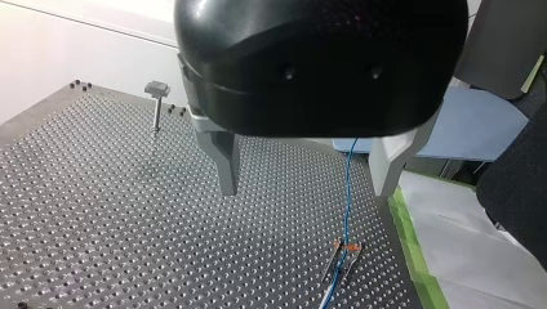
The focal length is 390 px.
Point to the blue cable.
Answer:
(348, 193)

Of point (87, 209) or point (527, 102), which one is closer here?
point (87, 209)

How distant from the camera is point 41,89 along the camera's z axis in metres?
1.471

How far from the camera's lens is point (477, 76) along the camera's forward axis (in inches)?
55.53

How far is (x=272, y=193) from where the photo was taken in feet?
2.588

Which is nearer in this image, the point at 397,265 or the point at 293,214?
the point at 397,265

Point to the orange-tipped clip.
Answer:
(345,252)

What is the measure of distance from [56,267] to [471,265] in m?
0.714

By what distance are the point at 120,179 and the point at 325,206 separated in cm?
39.5

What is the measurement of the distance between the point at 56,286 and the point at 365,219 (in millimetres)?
552

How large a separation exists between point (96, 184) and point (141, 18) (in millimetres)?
1056

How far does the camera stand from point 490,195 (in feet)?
3.381

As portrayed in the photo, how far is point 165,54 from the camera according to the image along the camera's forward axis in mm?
1416

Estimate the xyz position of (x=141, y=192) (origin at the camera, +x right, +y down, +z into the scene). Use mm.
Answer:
(-237, 45, 681)

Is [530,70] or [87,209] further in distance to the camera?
[530,70]

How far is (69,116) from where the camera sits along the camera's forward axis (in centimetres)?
83.8

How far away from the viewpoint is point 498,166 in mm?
1029

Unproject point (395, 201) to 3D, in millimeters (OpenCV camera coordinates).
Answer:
(268, 80, 897)

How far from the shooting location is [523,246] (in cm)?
92.6
